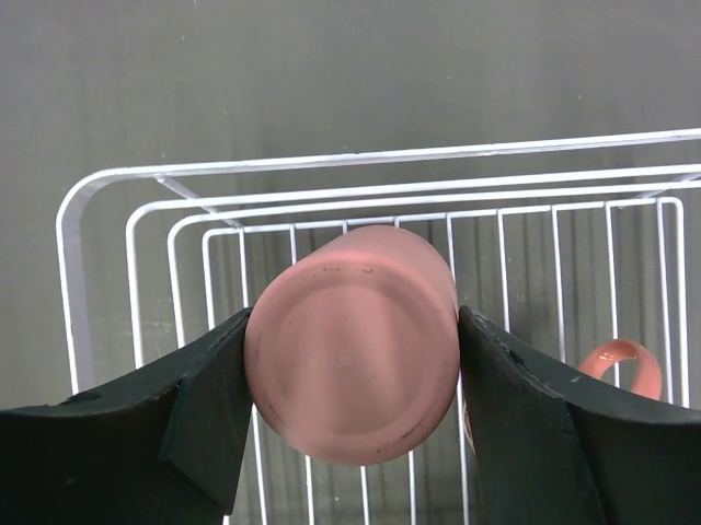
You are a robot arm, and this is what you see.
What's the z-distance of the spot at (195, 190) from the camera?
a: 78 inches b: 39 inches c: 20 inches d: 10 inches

d

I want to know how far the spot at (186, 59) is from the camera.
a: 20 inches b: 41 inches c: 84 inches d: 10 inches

d

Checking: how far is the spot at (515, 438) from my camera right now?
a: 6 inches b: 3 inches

b

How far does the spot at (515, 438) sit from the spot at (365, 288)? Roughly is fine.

2 inches

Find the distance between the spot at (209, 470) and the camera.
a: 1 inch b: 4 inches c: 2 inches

b

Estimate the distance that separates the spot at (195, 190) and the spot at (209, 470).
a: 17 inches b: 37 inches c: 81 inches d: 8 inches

d

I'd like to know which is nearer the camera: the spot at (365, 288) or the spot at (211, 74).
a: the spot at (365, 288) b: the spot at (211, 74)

a

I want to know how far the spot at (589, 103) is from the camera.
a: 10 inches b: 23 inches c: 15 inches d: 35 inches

a

